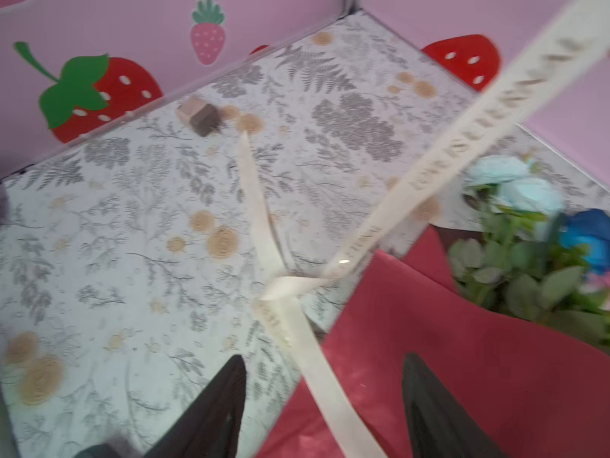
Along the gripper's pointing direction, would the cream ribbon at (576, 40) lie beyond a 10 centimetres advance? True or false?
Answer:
False
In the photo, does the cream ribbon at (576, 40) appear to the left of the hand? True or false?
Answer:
False
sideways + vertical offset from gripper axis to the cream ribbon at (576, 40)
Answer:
Right: 10.3 centimetres, then up: 10.2 centimetres
